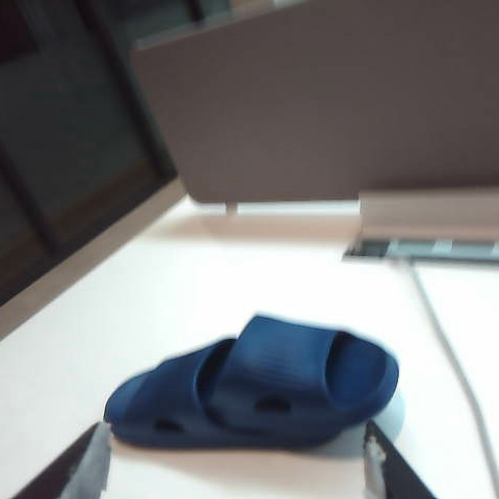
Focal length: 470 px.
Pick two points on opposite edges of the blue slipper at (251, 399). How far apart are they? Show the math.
Physical span ≈ 12.3 cm
Opposite edges: (251, 320), (251, 446)
Apparent span = 446 − 320 = 126 px
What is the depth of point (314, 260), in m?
0.731
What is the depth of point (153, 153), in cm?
373.2
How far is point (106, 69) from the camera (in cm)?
336.6
